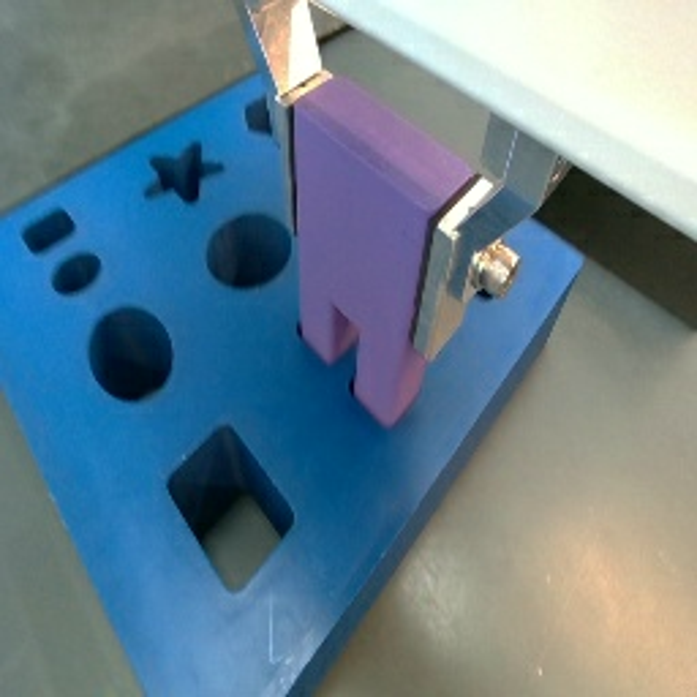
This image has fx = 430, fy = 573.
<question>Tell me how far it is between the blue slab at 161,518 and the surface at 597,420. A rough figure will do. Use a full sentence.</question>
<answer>distance from the blue slab at 161,518 to the surface at 597,420 is roughly 22 cm</answer>
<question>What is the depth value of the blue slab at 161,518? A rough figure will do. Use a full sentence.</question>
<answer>The blue slab at 161,518 lies at roughly 15 cm from the camera.</answer>
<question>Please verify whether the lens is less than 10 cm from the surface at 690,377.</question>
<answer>no</answer>
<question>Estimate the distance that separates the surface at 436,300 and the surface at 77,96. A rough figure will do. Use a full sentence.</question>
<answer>A string stretched from the surface at 436,300 to the surface at 77,96 would measure 32 cm.</answer>
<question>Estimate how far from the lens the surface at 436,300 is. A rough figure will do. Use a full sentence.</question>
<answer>The distance between the lens and the surface at 436,300 is 12 cm.</answer>
